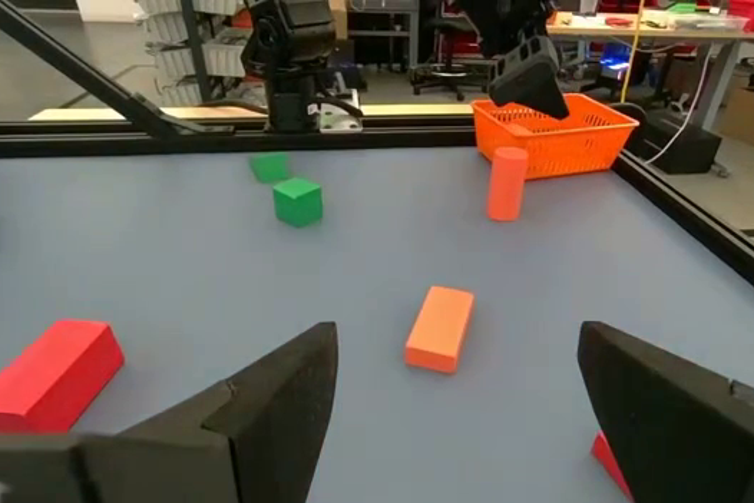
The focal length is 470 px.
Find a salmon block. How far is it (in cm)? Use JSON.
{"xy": [440, 327], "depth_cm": 27.7}
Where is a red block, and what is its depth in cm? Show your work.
Location: (42, 376)
Endpoints: (21, 354), (79, 417)
Apparent span = sqrt((79 - 21)^2 + (417 - 354)^2) = 86 px
Physical span: about 4.2 cm
Depth = focal length * physical span / apparent span = 470 * 4.2 / 86 = 23.0 cm
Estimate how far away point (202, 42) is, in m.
2.262
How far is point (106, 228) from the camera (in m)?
0.386
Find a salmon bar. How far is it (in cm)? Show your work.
Location: (506, 184)
Endpoints: (506, 221), (509, 147)
Apparent span = sqrt((509 - 506)^2 + (221 - 147)^2) = 74 px
Physical span: about 6.5 cm
Depth = focal length * physical span / apparent span = 470 * 6.5 / 74 = 41.3 cm
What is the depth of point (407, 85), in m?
3.698
